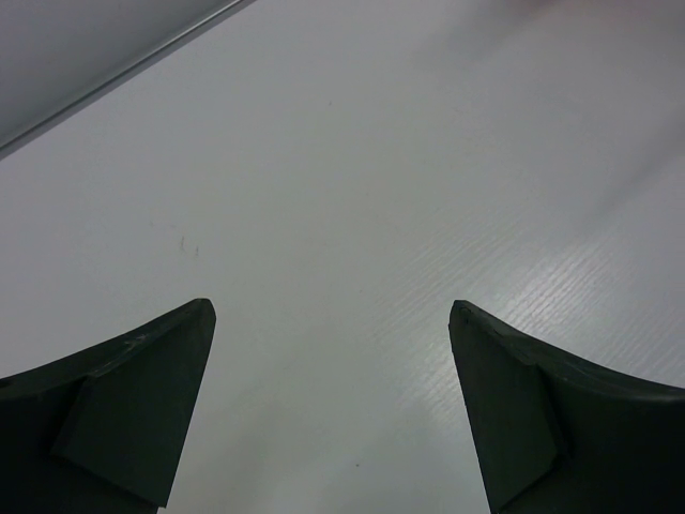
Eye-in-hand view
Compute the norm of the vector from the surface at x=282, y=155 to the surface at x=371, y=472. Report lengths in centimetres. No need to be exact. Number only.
26
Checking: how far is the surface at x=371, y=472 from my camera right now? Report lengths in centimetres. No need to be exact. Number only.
25
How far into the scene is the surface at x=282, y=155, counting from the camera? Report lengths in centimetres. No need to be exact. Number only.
36
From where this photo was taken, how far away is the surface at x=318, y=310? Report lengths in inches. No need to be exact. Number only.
12
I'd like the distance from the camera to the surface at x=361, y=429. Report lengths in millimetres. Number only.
263
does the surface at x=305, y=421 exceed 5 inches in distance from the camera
yes
